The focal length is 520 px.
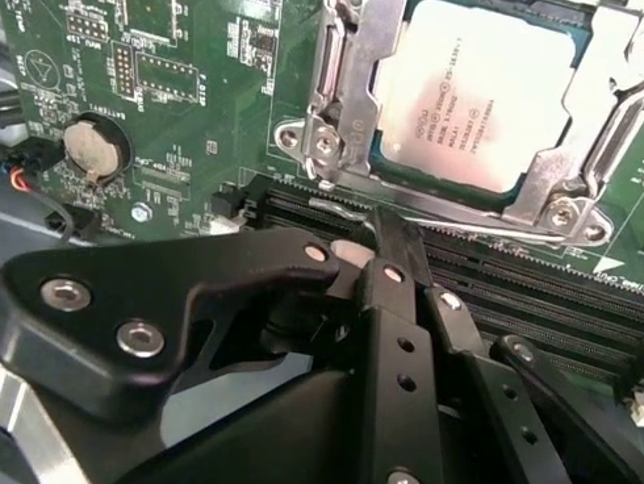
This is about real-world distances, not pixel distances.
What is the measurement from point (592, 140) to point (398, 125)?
0.163ft

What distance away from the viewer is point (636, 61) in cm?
11.7

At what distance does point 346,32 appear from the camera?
0.438 ft

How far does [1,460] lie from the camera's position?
75 mm

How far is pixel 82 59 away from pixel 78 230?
6.3 centimetres

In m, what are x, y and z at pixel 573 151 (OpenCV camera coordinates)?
(0.065, -0.023, 0.132)

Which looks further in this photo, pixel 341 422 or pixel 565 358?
pixel 565 358

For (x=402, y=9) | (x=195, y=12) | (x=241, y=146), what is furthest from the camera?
(x=241, y=146)

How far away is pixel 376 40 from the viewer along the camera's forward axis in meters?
0.131

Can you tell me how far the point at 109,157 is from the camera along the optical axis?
0.591ft

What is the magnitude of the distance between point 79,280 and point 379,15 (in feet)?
0.306

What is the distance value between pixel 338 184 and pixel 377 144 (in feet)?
0.071

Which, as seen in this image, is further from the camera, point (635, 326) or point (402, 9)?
point (635, 326)

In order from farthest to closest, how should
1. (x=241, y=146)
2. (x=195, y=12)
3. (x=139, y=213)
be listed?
(x=139, y=213)
(x=241, y=146)
(x=195, y=12)

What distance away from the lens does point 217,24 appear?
14.9 centimetres

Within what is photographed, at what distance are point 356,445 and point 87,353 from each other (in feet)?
0.119

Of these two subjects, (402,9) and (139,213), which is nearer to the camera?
(402,9)

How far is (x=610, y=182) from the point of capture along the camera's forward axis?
5.47 inches

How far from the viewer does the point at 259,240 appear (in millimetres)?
106

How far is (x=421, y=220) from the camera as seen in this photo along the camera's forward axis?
162 millimetres

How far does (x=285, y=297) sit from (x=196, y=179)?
0.090 metres

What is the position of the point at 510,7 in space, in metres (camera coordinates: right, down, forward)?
(0.043, -0.054, 0.118)

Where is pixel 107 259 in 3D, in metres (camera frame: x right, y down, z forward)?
(-0.033, 0.003, 0.082)
